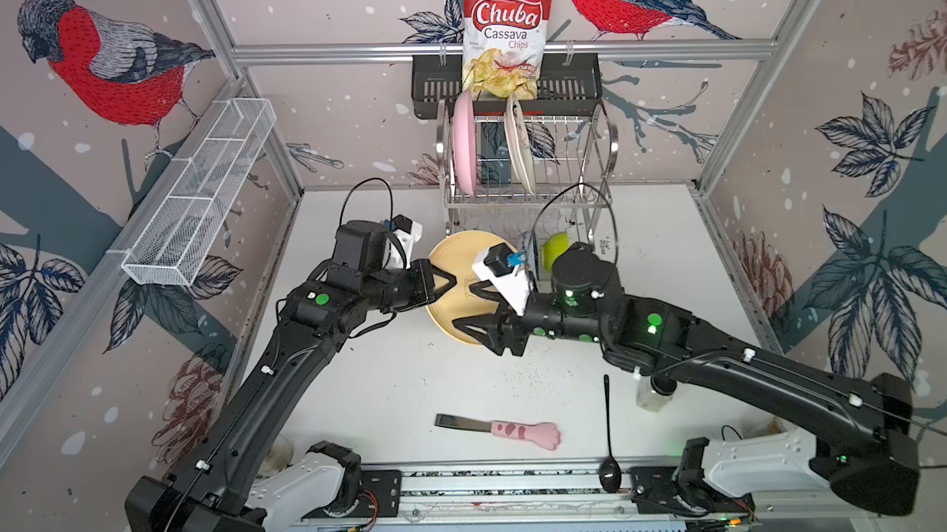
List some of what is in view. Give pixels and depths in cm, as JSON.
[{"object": "pink plate", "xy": [463, 127], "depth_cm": 71.2}, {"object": "white floral plate", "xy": [520, 139], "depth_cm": 88.5}, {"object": "red cassava chips bag", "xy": [504, 25], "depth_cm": 84.5}, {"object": "white wire mesh shelf", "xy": [193, 196], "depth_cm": 78.2}, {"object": "black spoon", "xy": [610, 478], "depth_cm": 76.0}]
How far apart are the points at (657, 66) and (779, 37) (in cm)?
24.6
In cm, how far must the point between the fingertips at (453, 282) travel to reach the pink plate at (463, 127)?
26.2
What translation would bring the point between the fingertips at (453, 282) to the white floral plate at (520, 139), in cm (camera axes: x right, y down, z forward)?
13.0, -27.4, 15.6
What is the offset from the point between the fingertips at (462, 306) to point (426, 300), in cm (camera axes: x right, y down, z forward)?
-5.1, -0.9, 0.0
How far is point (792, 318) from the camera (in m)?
0.933
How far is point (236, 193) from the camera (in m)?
0.800
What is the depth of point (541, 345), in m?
0.925
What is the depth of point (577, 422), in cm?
82.4
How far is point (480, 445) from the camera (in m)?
0.807
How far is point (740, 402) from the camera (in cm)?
46.7
